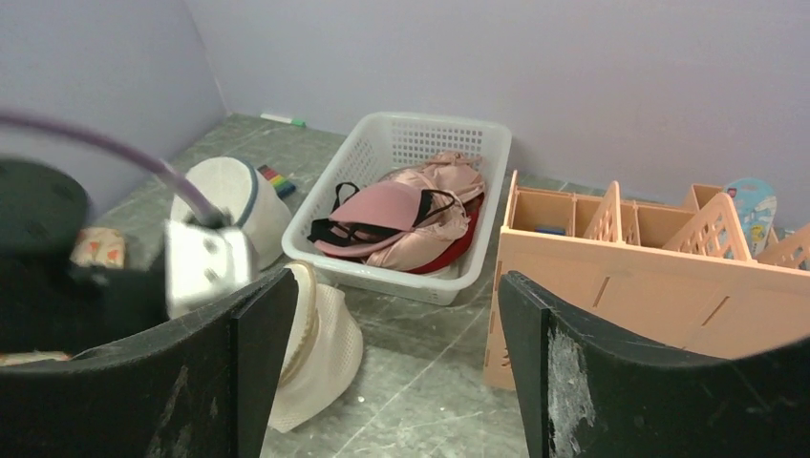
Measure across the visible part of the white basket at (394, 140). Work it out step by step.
True size ≈ 26.6 cm
Edge pixels: (316, 183), (493, 220)
Size in the image = √((493 - 316)² + (220 - 183)²) = 181 px
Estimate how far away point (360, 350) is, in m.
0.530
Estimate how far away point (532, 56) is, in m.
0.621
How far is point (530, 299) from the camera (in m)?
0.108
